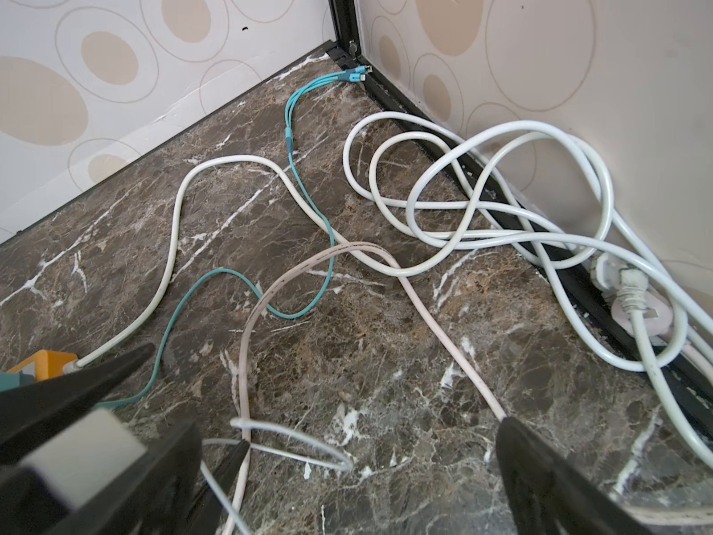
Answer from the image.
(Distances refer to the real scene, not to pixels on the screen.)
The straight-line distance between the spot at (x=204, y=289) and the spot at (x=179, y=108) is 11.9 inches.
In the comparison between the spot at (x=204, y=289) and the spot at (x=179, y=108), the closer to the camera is the spot at (x=204, y=289).
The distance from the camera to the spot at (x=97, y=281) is 14.2 inches.
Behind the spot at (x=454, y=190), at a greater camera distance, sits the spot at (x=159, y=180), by 3.6 inches.
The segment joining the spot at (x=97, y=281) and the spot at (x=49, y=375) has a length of 4.4 inches.
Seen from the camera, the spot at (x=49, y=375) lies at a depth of 11.3 inches.
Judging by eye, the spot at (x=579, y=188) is 10.8 inches from the camera.
